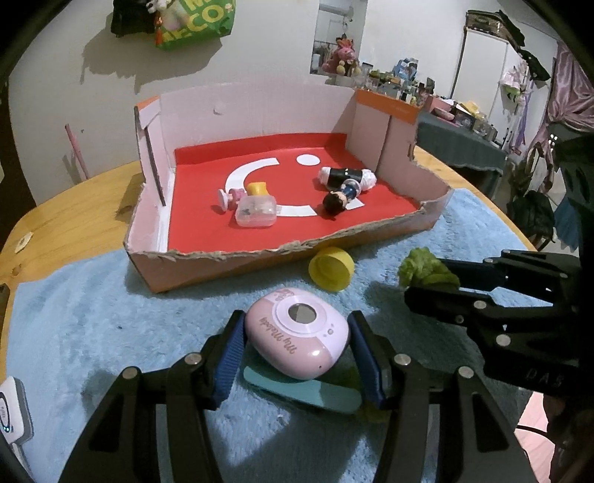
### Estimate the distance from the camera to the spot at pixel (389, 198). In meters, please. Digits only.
0.233

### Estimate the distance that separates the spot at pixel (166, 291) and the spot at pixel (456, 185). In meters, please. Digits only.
0.467

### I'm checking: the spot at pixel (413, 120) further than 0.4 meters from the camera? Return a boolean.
false

